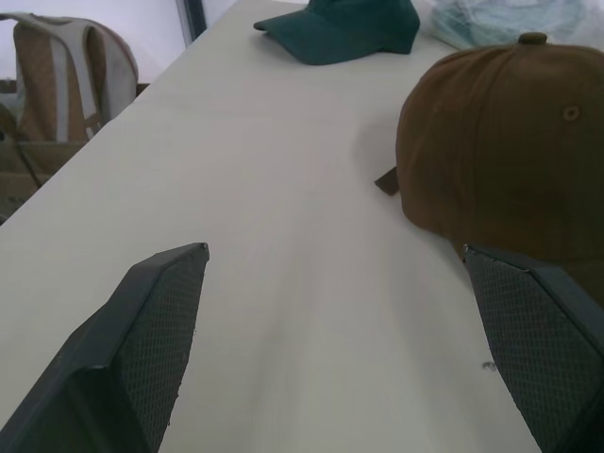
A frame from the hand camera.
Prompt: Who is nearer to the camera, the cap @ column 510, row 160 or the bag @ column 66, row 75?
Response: The cap is closer to the camera.

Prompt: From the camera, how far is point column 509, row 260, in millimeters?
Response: 85 millimeters or so.

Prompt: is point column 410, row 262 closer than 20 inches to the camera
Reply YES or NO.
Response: YES

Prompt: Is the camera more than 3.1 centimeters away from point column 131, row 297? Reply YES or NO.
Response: YES

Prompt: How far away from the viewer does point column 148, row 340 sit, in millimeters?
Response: I'd estimate 65 millimeters.

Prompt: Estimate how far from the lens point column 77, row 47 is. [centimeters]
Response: Roughly 90 centimeters from the viewpoint.

